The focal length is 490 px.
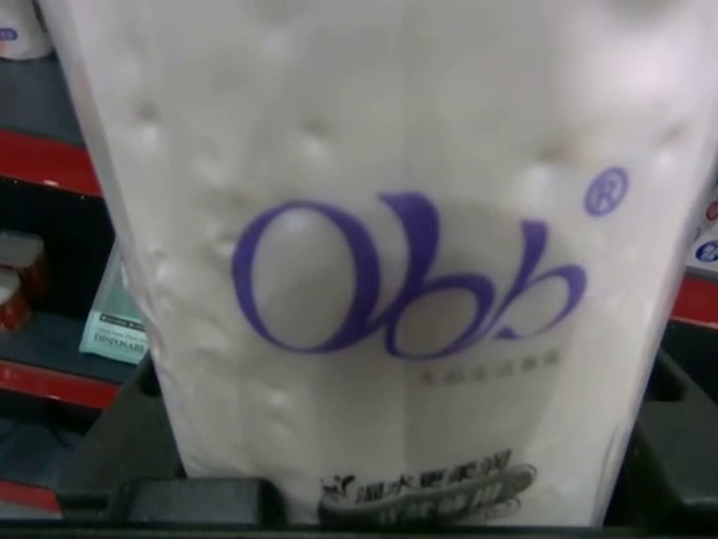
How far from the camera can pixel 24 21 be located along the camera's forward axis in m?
0.491

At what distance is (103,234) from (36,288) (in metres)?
0.137

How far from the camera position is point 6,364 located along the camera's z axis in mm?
723

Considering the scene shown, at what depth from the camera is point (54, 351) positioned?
0.744m

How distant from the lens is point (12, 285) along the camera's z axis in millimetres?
723

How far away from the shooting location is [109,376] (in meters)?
0.728

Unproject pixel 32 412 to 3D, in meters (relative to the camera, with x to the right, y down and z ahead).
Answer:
(-0.696, 0.304, 1.026)

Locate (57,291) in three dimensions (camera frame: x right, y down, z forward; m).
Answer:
(-0.506, 0.036, 0.810)

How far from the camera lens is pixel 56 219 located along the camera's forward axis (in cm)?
80.0

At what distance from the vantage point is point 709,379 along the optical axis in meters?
0.927

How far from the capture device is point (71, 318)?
0.783 metres

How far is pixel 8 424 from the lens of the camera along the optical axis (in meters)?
1.033

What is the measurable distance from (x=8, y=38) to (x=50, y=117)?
13.2cm

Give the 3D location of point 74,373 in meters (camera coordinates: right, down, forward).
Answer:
(-0.428, 0.156, 0.726)
